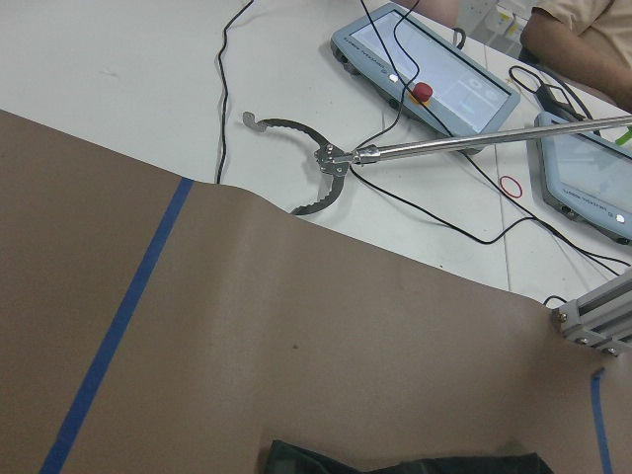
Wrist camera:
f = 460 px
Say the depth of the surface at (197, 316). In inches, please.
That's 12.8 in.
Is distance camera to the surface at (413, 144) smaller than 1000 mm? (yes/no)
yes
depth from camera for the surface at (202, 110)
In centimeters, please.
I'd say 58.7 cm.
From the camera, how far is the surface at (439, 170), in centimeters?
68.1 cm or so.
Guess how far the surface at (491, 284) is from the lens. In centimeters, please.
Estimated at 59.5 cm.
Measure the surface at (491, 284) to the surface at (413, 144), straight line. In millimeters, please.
roughly 213 mm
